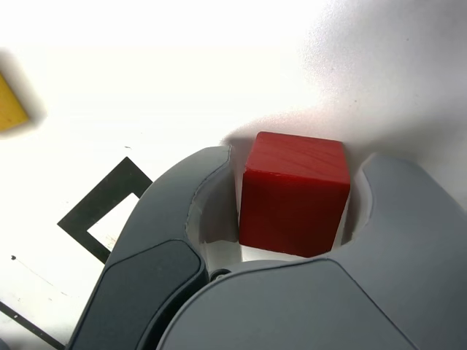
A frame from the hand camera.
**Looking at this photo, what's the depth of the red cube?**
11 cm.

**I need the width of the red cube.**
4 cm.

